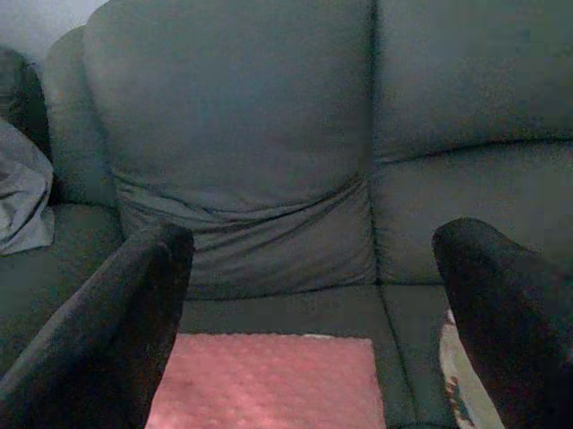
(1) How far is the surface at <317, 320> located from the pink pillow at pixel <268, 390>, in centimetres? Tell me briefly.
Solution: Around 21 centimetres.
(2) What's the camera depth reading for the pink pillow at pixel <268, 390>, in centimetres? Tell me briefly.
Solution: Somewhere near 36 centimetres.
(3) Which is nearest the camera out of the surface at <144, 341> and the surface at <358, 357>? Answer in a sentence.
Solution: The surface at <144, 341> is in front.
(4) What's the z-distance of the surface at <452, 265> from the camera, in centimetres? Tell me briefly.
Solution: Close to 9 centimetres.
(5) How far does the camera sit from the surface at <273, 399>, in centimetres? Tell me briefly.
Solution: Depth: 35 centimetres.
